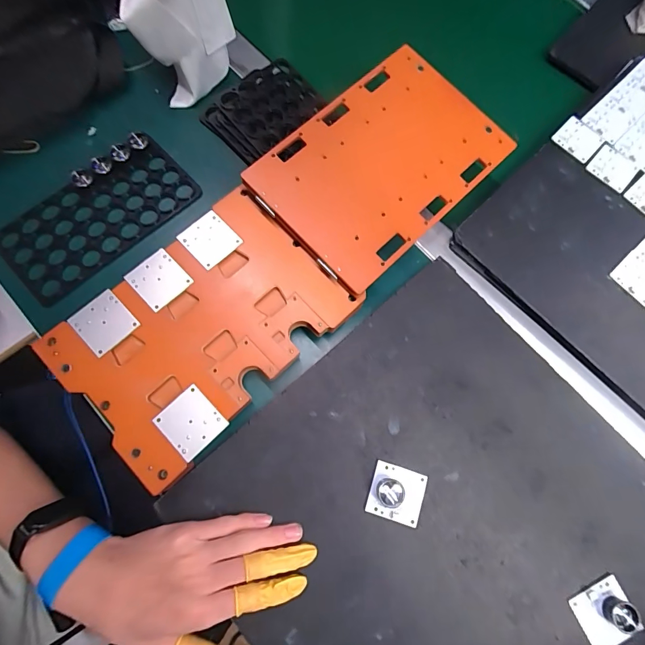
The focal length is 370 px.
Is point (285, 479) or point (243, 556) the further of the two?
point (285, 479)

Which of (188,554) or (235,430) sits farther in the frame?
(235,430)

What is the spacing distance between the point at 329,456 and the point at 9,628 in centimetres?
37.8

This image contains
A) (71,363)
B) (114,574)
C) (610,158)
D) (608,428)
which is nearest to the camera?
(114,574)

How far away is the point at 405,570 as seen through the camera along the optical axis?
0.316 meters

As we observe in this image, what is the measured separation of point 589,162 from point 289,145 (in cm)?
34.2

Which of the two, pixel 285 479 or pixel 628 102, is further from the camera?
pixel 628 102

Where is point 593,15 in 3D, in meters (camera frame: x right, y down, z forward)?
(0.357, -0.406, 0.486)

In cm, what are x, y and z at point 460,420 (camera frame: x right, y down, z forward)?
(13.0, 9.3, 34.8)

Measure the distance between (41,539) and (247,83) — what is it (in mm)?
484

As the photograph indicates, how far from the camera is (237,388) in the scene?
32.2 cm

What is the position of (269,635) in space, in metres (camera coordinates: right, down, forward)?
(-0.043, 0.254, 0.298)

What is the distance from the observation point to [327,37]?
976mm

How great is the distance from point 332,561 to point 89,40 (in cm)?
58.4

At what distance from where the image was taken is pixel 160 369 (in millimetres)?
320

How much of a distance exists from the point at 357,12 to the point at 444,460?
3.461 feet

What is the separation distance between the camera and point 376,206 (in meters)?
0.348

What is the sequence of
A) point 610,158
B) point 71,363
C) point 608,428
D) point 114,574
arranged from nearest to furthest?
1. point 114,574
2. point 71,363
3. point 608,428
4. point 610,158

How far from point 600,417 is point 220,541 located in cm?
36.9

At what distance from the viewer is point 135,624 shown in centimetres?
27.2

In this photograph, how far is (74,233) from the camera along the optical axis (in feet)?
1.243

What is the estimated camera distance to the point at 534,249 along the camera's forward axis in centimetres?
39.0

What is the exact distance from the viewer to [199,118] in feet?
1.385
